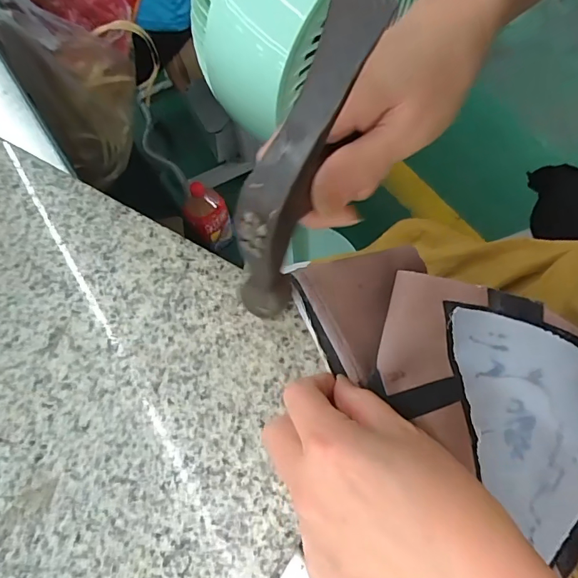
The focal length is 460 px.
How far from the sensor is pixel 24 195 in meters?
0.320

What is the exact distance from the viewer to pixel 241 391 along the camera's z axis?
254 mm

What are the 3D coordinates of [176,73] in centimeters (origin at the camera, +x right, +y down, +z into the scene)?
(-20.8, -39.8, 84.0)

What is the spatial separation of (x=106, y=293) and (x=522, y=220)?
1.494m

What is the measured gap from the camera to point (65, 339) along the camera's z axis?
0.272m

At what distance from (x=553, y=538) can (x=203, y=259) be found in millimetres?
251

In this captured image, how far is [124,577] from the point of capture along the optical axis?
21.9 cm

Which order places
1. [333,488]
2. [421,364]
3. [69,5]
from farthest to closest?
[69,5] > [421,364] > [333,488]

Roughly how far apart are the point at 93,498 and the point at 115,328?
93 millimetres

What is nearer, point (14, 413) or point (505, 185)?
point (14, 413)

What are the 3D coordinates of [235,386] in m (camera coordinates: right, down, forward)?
(-0.030, 0.055, 0.256)

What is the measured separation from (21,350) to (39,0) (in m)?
0.666

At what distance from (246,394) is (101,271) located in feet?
0.409

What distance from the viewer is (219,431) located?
24.6 cm

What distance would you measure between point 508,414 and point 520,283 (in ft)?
0.665

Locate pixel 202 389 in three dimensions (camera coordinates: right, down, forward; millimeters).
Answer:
(-49, 56, 256)

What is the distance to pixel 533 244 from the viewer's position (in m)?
0.445

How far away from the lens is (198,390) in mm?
256

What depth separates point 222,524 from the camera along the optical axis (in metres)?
0.227

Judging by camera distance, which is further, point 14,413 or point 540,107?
point 540,107

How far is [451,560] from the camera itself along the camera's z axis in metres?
0.147

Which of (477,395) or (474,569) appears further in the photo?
(477,395)

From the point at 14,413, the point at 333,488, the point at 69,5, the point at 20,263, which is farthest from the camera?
the point at 69,5
